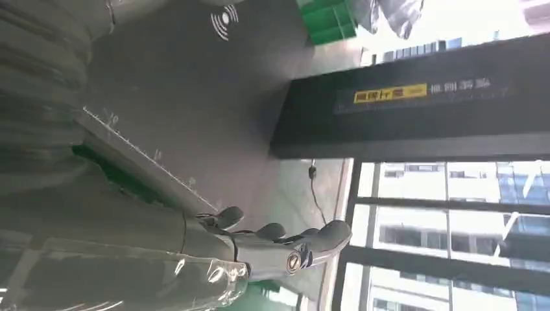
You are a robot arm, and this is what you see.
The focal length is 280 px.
Prompt: How much further from the camera does the green crate at (327, 19) appear to be than the spot at pixel (333, 144) (inches)?
Response: ~6.7 inches.

Prompt: How much further from the camera does the spot at pixel (516, 123) appear to be than the spot at pixel (138, 48) (inches)?
Response: ~1.4 inches.

Prompt: How much further from the camera does the spot at pixel (512, 80) appear to be than the spot at pixel (104, 83) (inches)?
Response: ~3.3 inches.

Prompt: Taking depth into account, what's the distance between the spot at pixel (516, 123) and the green crate at (327, 19) (inches)?
Response: ~14.4 inches.

Prompt: what is distance of the spot at pixel (118, 182) to the camera
Answer in inches.
Response: ~8.9 inches.

